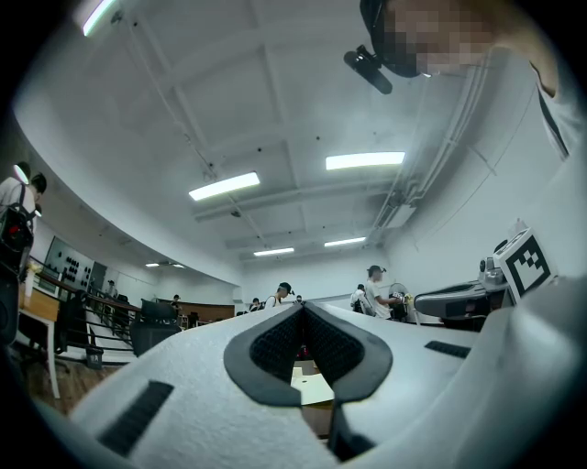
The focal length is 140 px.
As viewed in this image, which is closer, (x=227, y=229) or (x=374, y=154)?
(x=374, y=154)

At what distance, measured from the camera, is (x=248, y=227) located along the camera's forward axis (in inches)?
157.63

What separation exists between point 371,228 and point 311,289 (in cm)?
288.3

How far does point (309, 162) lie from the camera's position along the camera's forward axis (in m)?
2.54

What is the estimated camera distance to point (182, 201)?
109.52 inches

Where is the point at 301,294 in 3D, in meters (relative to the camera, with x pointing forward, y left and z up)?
(4.686, -0.113, -2.120)

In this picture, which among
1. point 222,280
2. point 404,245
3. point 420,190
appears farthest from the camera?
point 222,280

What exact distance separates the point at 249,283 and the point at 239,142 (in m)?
4.76

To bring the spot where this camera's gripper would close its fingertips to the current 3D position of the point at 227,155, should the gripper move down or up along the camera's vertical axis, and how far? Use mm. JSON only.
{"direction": "up", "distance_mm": 1549}

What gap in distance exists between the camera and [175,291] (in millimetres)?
4988

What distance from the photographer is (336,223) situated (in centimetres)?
411.3

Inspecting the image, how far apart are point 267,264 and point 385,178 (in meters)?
4.84

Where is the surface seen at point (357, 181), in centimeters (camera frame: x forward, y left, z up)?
(271.3, -125.7, 113.5)

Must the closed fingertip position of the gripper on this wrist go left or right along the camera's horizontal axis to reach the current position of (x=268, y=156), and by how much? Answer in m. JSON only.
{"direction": "left", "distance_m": 0.567}

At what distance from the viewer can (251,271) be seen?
17.457 ft

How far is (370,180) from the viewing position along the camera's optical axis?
8.787 ft

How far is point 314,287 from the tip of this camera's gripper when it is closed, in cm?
499.8

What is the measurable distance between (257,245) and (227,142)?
312.6 centimetres

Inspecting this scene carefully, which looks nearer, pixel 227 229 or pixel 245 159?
pixel 245 159

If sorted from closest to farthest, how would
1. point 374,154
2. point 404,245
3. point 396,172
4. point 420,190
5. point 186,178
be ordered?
point 374,154, point 420,190, point 186,178, point 396,172, point 404,245

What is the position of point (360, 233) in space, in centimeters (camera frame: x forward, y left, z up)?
(414.8, -197.8, 5.8)

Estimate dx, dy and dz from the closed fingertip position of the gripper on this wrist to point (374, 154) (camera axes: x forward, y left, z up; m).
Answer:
(1.480, -1.033, 1.155)

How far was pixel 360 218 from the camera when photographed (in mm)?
3995

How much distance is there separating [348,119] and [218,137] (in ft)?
7.35

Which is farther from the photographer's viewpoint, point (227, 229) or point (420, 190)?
point (227, 229)

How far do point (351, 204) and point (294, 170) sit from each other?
5.855ft

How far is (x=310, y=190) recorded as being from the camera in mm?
3068
